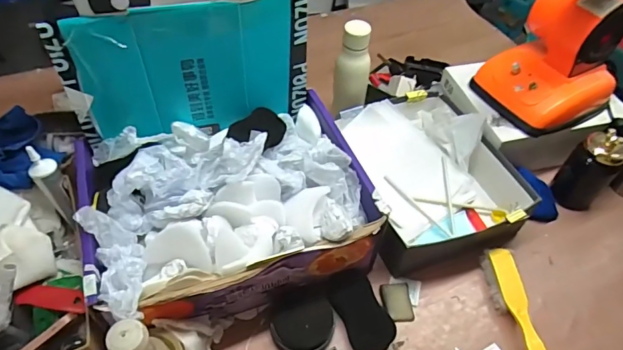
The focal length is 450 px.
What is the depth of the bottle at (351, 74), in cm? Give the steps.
Opposite edges: (350, 20), (336, 116)
True size: about 18.3 cm
Apparent size = sqrt((350 - 336)^2 + (116 - 20)^2) = 97 px
Distance from the camera = focal length * true size / apparent size = 450 * 18.3 / 97 = 84.9 cm
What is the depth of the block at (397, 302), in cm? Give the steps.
Opposite edges: (392, 283), (401, 322)
True size: about 6.2 cm
Apparent size = sqrt((401 - 392)^2 + (322 - 283)^2) = 40 px
Distance from the camera = focal length * true size / apparent size = 450 * 6.2 / 40 = 69.8 cm
